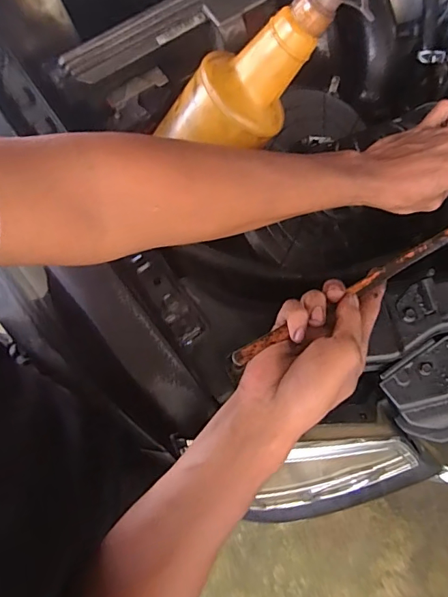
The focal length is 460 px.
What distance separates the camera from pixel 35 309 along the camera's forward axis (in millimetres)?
596

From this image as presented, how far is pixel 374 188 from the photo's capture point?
0.423 meters

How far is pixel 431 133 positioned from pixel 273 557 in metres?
1.439

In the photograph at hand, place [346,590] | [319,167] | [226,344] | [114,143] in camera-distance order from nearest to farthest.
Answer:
1. [114,143]
2. [319,167]
3. [226,344]
4. [346,590]

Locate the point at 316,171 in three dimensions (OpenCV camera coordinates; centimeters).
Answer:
(8.4, -11.4, 40.7)

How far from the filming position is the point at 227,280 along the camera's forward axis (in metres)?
0.494

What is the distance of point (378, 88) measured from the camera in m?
0.648

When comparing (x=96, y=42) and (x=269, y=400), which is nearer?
(x=269, y=400)

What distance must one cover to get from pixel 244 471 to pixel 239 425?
3.4 centimetres

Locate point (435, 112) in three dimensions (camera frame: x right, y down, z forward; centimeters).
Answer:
(21.4, -18.8, 44.7)

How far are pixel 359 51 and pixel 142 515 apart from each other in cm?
62.7

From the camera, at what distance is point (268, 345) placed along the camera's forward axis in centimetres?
37.0

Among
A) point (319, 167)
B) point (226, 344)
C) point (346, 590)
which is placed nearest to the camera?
point (319, 167)

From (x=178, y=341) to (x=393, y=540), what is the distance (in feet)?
4.468

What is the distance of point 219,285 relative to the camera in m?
0.486

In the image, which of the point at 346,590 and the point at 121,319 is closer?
the point at 121,319

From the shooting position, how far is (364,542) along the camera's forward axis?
1.453 m

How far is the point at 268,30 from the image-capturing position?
1.185 ft

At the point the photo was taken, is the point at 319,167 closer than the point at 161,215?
No

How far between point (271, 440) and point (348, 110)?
1.438 ft

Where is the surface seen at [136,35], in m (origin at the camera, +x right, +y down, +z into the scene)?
(-0.087, -0.267, 0.482)

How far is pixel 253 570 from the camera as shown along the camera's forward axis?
146.7 centimetres

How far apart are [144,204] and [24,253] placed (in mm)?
83
